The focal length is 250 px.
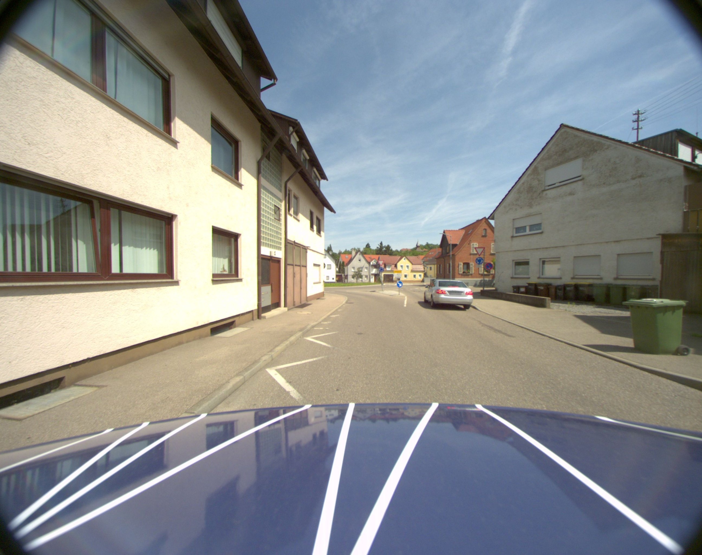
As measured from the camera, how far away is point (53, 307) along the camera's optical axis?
10.2 feet

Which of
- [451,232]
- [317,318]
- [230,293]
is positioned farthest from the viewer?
[451,232]

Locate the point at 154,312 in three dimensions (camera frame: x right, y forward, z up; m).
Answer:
(-3.61, 4.50, -0.58)

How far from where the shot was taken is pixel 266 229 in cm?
916

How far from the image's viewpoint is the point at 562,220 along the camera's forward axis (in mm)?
15216

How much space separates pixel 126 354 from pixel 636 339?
9.53 m

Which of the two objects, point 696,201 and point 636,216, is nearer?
point 696,201

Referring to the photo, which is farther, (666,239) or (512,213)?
(512,213)

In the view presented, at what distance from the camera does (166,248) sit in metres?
4.81

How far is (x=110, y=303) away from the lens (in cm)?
376

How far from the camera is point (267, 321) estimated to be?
8.62 meters

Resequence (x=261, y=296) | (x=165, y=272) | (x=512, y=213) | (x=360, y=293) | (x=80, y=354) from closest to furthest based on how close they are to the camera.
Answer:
1. (x=80, y=354)
2. (x=165, y=272)
3. (x=261, y=296)
4. (x=512, y=213)
5. (x=360, y=293)

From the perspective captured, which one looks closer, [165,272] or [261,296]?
[165,272]

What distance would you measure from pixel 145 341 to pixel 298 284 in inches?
329

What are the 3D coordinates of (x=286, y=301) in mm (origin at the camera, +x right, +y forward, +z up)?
(-2851, 10596, -911)

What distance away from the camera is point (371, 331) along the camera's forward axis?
8147 mm

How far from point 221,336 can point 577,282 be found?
61.6ft

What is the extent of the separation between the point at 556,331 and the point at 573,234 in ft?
34.0

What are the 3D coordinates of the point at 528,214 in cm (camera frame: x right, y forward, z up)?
(1223, 1715, 455)

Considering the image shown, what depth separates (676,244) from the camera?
33.6 ft

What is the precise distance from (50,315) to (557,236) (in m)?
21.0

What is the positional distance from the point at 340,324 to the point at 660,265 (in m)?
14.0

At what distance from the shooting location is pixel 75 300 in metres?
3.33
